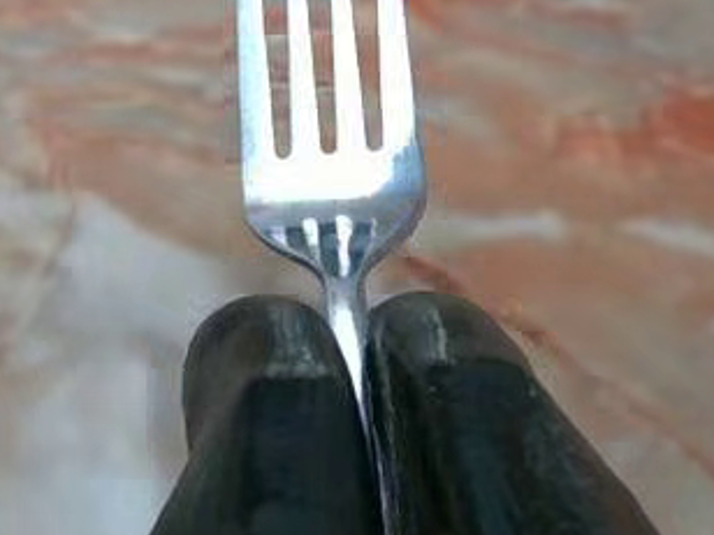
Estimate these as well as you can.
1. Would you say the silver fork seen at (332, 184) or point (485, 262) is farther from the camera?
Point (485, 262)
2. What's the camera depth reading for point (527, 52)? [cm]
25.2 centimeters
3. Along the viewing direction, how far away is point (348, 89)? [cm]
13.4 centimeters
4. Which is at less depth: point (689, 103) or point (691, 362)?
Point (691, 362)
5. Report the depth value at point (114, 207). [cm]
18.5 centimeters
